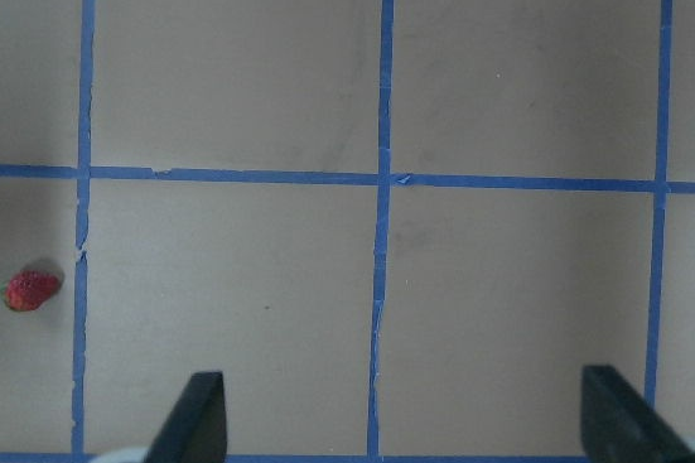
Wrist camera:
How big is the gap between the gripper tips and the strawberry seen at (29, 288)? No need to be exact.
15 inches
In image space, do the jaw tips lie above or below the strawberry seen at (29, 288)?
below
